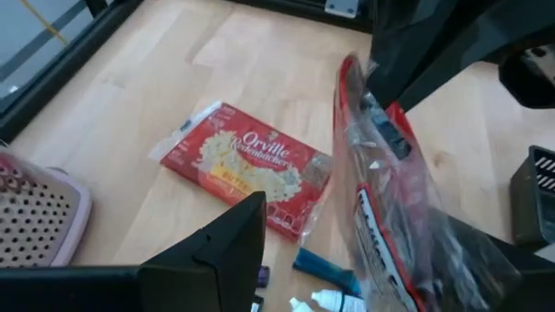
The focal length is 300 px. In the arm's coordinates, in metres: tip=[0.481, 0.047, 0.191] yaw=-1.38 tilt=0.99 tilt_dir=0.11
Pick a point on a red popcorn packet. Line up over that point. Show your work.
Red popcorn packet: at (244, 165)
Going straight down, the gripper lands at: (283, 299)
Gap right in the picture: about -0.046 m
Gap up in the picture: about 0.123 m
Picture right, in the arm's axes = (cos(yaw), sin(yaw)) = (cos(-1.38), sin(-1.38)) = (0.190, -0.982)
Picture up, in the arm's axes = (-sin(yaw), cos(yaw)) = (0.982, 0.190)
Move = gap right * picture right + gap up * picture up = -0.046 * (0.190, -0.982) + 0.123 * (0.982, 0.190) = (0.112, 0.069) m
New position = tip + move = (0.481, 0.047) + (0.112, 0.069) = (0.593, 0.116) m
Distance to move = sqrt(0.112^2 + 0.069^2) = 0.132 m
Lined up before moving (within 0.02 m)? 0.132 >= 0.02, so no
